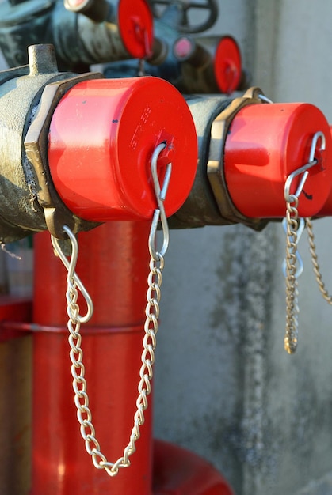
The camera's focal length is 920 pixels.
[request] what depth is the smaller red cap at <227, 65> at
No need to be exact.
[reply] 118 cm
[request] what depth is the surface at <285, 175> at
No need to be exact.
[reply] 77 cm
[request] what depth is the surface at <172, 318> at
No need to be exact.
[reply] 151 cm
